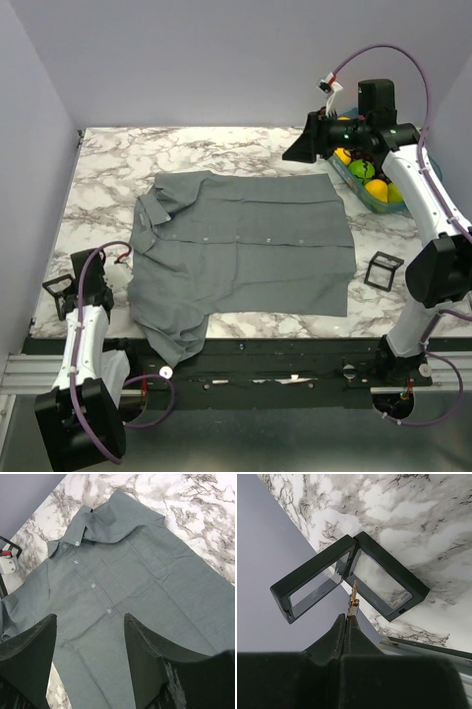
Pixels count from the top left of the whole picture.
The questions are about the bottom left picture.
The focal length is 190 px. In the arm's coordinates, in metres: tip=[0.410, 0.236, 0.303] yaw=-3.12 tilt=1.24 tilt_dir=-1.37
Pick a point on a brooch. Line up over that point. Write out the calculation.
Brooch: at (90, 542)
Going straight down, the gripper lands at: (160, 640)
Gap right in the picture ~ -0.151 m
Gap up in the picture ~ 0.265 m
Picture right, in the arm's axes = (cos(yaw), sin(yaw)) = (cos(-3.12), sin(-3.12)) = (-1.000, -0.022)
Picture up, in the arm's axes = (-sin(yaw), cos(yaw)) = (0.022, -1.000)
Move = gap right * picture right + gap up * picture up = -0.151 * (-1.000, -0.022) + 0.265 * (0.022, -1.000) = (0.157, -0.262) m
New position = tip + move = (0.410, 0.236) + (0.157, -0.262) = (0.567, -0.026) m
Length of the move = sqrt(0.157**2 + (-0.262)**2) = 0.305 m
Lined up before moving (within 0.02 m)? 0.305 >= 0.02, so no
